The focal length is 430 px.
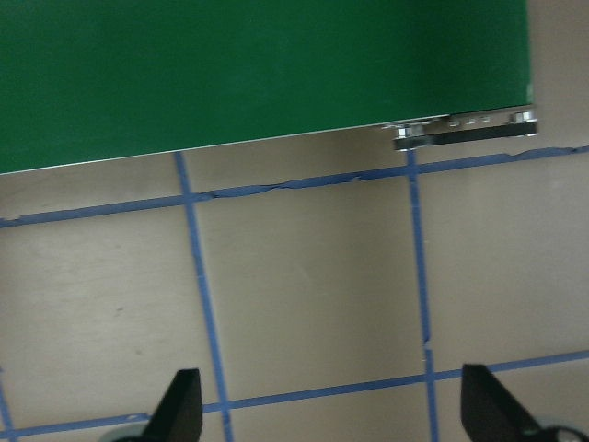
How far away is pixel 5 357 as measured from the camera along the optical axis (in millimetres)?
490

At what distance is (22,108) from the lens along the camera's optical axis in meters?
0.366

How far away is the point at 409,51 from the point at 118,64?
252 millimetres

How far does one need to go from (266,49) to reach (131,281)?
0.293 m

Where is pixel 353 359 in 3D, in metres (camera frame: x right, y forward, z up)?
(0.066, 0.506, -0.166)

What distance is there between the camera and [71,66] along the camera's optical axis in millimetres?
363

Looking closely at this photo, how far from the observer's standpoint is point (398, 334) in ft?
1.652

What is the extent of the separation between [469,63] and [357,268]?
0.240m

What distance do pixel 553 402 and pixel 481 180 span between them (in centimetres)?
29.7

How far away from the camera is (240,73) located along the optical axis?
369mm

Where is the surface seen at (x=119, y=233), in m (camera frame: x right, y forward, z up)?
(-0.199, 0.472, -0.014)

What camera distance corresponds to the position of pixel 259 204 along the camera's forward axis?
47.3cm

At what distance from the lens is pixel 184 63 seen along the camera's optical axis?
0.366 m

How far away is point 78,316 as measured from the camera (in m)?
0.485

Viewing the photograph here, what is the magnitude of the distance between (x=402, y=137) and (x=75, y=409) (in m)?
0.484

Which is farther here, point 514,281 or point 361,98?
point 514,281

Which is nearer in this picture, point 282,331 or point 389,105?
point 389,105

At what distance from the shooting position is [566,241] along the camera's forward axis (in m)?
0.494

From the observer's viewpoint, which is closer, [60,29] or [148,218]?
[60,29]

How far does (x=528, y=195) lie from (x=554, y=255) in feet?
0.260

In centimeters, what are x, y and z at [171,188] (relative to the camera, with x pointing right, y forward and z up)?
(-13.9, 46.6, 3.5)
